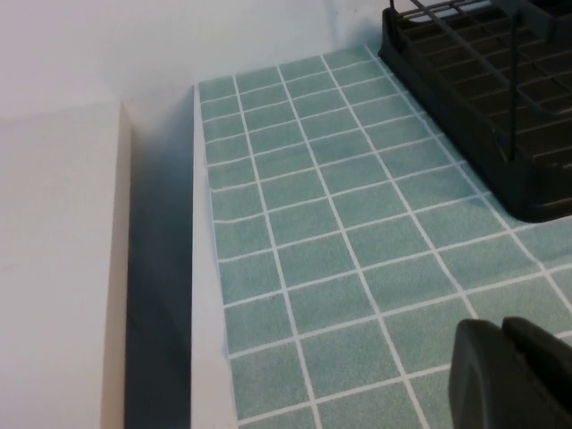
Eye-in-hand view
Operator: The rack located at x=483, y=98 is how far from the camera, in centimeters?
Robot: 49.2 centimeters
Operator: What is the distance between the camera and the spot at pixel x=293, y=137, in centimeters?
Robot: 52.8 centimeters
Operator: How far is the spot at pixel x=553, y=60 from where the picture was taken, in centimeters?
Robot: 53.4 centimeters
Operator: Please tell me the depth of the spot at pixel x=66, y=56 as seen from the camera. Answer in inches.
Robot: 22.8 inches
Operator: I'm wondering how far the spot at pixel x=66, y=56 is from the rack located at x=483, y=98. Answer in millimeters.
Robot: 424 millimeters
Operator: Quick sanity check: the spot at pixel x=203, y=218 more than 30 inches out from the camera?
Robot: no
